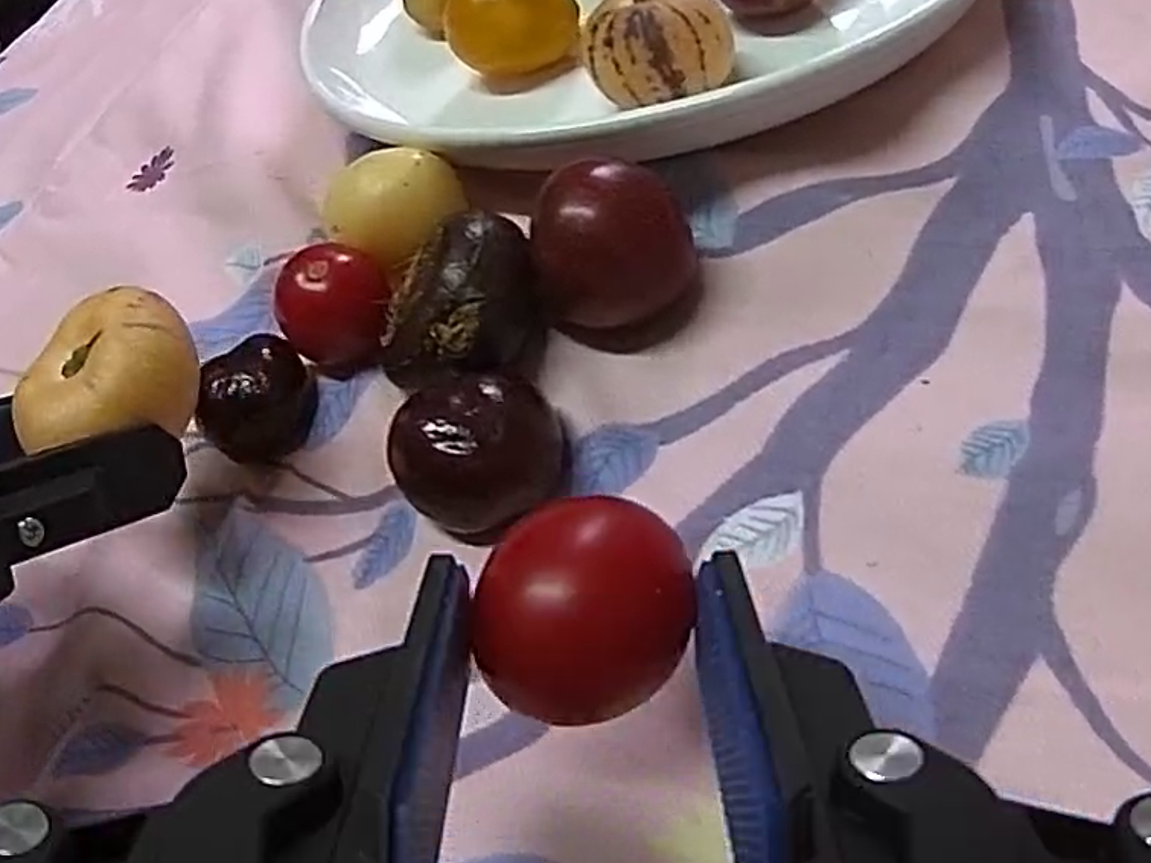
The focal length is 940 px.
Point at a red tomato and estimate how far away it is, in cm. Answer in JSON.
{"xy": [583, 632], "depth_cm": 11.1}
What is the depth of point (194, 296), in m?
0.283
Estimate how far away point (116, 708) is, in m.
0.182
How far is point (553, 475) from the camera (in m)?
0.186
